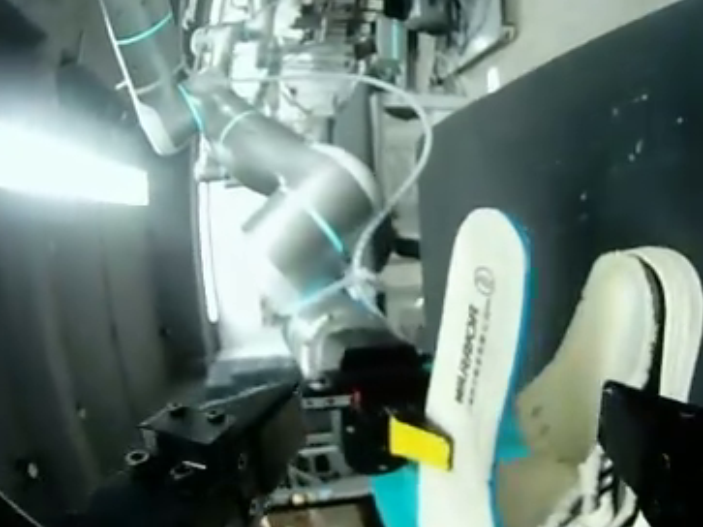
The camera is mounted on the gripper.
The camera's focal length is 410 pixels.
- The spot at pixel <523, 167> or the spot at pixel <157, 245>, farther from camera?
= spot at pixel <157, 245>
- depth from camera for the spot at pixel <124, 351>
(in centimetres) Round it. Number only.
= 420
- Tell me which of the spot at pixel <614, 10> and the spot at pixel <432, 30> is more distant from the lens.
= spot at pixel <432, 30>
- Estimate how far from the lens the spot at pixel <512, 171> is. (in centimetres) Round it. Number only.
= 42
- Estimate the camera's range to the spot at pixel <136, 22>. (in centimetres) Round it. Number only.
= 44
